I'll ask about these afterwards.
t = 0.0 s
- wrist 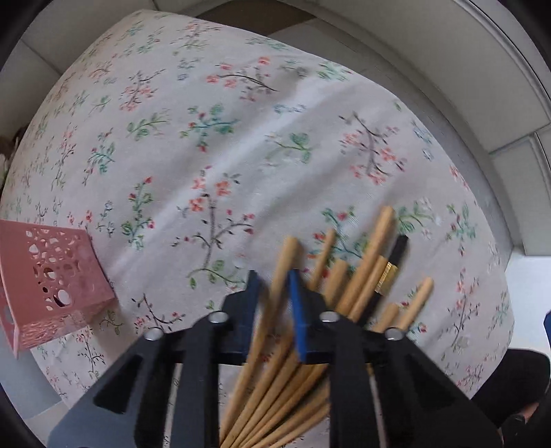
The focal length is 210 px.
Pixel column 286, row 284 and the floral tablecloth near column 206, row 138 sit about 4.3 inches from each other.
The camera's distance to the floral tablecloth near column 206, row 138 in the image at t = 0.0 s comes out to 5.2 inches.
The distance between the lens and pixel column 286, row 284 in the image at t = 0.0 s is 4.7 inches.
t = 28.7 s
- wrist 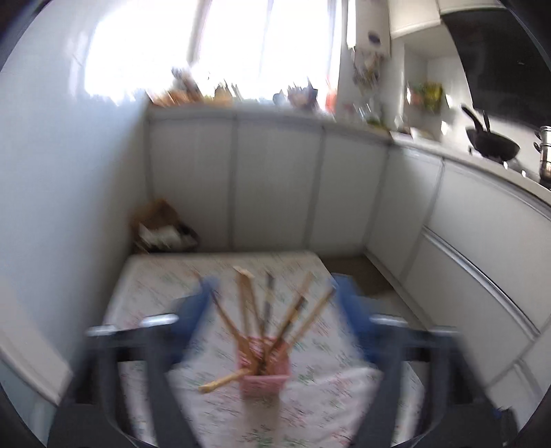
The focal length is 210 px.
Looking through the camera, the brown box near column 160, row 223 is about 29.5 inches away.
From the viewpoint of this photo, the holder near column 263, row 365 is 10.7 inches away.
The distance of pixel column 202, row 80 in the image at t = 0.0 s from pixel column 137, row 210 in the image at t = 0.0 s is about 4.5 inches.
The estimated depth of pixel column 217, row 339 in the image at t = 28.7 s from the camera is 14.5 inches.
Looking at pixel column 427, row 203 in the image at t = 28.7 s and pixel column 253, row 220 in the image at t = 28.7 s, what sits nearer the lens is pixel column 427, row 203 in the image at t = 28.7 s.
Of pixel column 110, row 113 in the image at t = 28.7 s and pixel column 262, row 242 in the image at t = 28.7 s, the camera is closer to pixel column 110, row 113 in the image at t = 28.7 s.
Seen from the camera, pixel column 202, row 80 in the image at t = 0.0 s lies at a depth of 5.3 inches.
